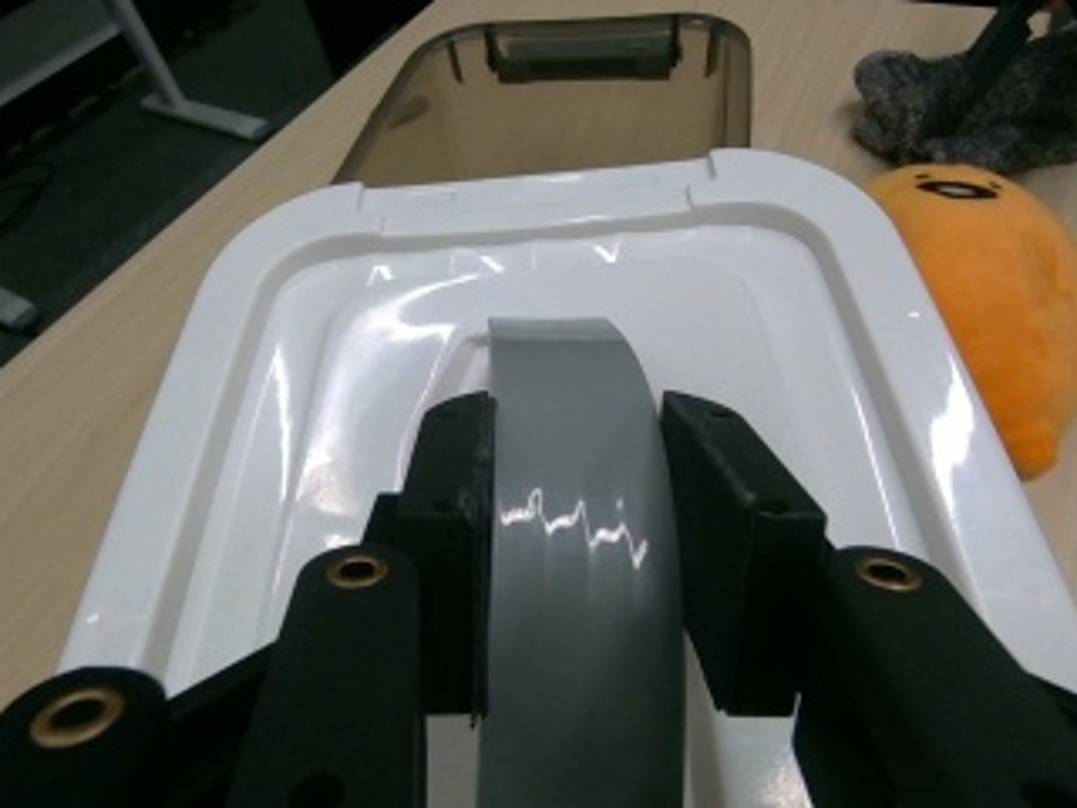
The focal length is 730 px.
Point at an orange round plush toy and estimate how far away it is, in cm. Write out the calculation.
Location: (997, 277)
Opposite edges: (944, 163), (1076, 413)
Size in pixels = √((1076 - 944)² + (413 - 163)²) = 283 px
Physical size ≈ 10.9 cm
Depth = focal length × physical size / size in pixels = 730 × 10.9 / 283 = 28.1 cm
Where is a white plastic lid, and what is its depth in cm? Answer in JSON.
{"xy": [307, 419], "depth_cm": 19.1}
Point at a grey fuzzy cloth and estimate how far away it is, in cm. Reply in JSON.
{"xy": [1031, 102], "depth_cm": 41.6}
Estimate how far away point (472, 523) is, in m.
0.075
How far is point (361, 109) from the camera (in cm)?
59.8
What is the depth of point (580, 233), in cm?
20.7
